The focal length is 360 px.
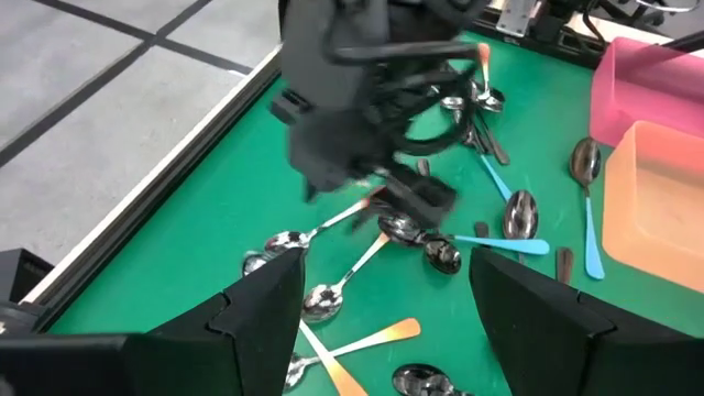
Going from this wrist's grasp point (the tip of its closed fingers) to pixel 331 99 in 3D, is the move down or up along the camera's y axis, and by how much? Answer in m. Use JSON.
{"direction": "up", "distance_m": 0.076}

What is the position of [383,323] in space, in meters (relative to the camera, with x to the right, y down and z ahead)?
(0.027, 0.121, 0.353)

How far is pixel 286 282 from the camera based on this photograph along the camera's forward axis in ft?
0.276

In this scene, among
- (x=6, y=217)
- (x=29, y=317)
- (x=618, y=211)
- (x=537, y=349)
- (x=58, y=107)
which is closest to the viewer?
(x=537, y=349)

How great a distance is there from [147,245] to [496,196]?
16.13 inches

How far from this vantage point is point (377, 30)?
169 mm

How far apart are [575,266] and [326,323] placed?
11.33 inches

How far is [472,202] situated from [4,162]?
1.812m

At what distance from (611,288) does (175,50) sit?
2.058m

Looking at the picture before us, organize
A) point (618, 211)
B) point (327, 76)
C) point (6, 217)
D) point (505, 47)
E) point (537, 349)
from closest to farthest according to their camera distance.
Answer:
point (537, 349) → point (327, 76) → point (618, 211) → point (505, 47) → point (6, 217)

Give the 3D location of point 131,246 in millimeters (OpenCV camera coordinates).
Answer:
(-239, 48, 378)

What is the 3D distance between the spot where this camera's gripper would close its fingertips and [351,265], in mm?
278

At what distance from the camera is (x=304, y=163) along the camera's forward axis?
0.816ft

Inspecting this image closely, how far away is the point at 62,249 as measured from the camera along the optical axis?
48.39 inches

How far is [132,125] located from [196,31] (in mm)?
707

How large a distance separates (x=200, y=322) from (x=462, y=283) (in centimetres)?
35.6

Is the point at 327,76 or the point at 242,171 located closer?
the point at 327,76

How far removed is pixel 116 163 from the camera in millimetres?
1427

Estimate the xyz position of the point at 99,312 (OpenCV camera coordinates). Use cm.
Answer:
(-24.4, 10.6, 33.6)

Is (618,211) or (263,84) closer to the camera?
(618,211)

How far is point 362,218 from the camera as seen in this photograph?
41.4cm

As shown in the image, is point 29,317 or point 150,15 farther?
point 150,15

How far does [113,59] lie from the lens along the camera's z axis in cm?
174.1

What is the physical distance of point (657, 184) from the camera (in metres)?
0.474

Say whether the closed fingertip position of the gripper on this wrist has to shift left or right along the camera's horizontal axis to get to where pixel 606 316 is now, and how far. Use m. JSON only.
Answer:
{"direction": "right", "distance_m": 0.035}

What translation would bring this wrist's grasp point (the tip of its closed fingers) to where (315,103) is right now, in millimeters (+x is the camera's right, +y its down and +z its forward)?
(-34, -76, 98)

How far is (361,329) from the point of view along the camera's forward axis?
0.348m
